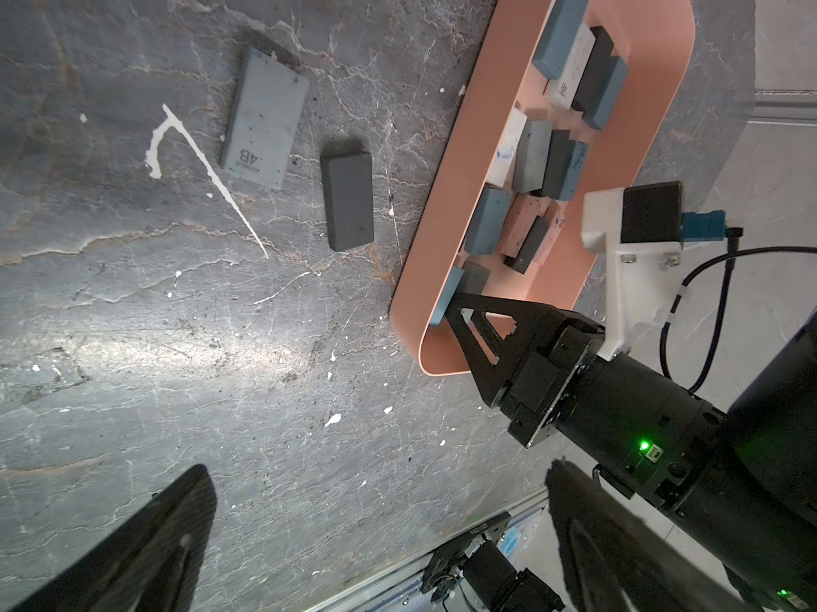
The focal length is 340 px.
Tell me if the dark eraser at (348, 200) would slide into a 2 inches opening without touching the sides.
Yes

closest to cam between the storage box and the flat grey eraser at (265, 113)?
The flat grey eraser

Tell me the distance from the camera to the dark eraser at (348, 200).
6.9 inches

